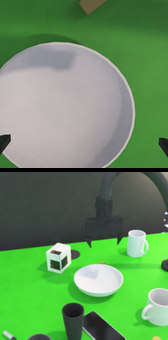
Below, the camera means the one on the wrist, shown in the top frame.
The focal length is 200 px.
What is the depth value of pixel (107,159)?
27.6 centimetres.
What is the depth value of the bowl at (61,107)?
30.0 centimetres.
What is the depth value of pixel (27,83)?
28.4 centimetres.
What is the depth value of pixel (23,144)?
29.2 centimetres.
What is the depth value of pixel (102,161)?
27.9 centimetres.
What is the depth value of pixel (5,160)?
32.8 centimetres.
